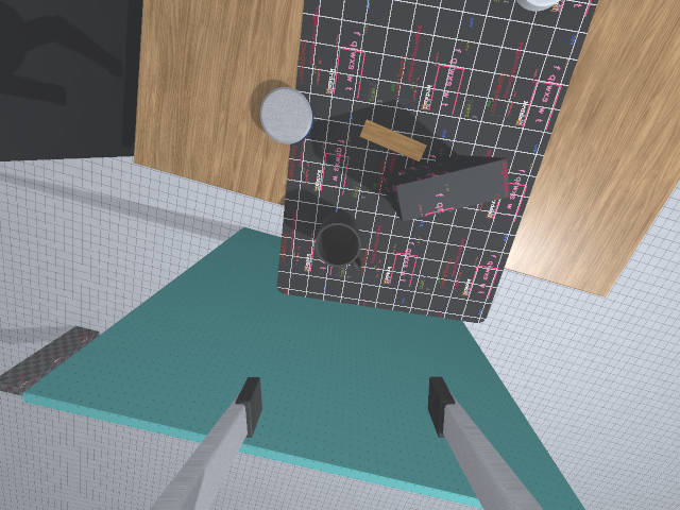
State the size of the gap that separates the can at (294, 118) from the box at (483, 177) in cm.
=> 14cm
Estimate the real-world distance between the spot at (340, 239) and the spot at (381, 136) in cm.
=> 20cm
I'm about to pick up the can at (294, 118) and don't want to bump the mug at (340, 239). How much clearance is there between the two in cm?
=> 14cm
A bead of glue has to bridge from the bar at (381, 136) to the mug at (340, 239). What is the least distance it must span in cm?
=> 13cm
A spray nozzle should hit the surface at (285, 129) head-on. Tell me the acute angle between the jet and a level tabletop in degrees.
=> 90°
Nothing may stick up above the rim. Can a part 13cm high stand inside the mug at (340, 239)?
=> No
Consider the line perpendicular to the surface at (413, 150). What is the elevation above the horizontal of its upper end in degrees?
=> 90°
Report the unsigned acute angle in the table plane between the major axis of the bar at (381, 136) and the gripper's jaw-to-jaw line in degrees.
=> 22°
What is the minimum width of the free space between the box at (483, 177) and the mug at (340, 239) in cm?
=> 7cm
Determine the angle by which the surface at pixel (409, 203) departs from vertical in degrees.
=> 90°
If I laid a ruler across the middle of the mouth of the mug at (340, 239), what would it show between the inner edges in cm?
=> 7cm
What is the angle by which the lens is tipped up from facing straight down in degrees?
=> 19°
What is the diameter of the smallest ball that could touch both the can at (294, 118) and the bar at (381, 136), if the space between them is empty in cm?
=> 8cm
